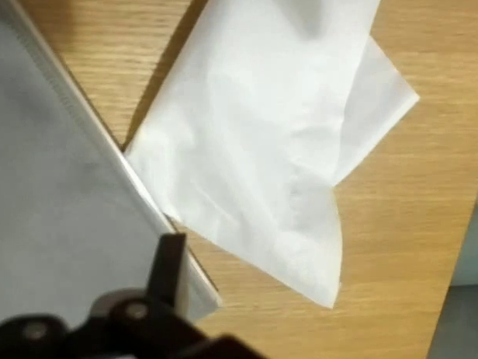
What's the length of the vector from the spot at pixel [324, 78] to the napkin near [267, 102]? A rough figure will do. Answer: about 26 millimetres
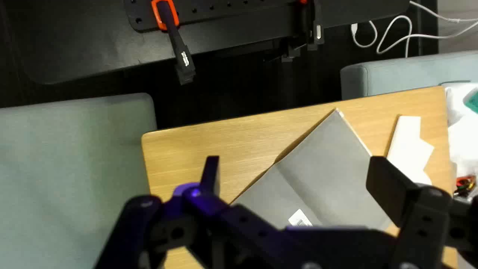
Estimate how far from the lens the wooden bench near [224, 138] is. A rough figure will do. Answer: about 505 millimetres
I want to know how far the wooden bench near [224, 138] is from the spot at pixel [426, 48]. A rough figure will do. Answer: about 1388 millimetres
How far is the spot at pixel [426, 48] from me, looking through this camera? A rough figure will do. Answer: about 1392 millimetres
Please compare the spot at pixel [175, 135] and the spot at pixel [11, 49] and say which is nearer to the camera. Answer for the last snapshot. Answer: the spot at pixel [175, 135]
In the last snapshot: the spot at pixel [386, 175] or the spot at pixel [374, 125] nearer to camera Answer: the spot at pixel [386, 175]
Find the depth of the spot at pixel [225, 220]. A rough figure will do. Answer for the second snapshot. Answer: about 91 millimetres
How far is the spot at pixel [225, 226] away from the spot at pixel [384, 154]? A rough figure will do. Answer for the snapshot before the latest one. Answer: about 85 millimetres
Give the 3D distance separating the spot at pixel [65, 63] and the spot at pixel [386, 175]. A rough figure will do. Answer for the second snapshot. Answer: about 495 millimetres
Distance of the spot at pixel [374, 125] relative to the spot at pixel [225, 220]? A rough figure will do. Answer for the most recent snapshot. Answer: about 558 millimetres
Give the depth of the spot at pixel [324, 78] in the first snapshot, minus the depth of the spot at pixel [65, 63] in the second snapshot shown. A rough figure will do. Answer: -212 millimetres
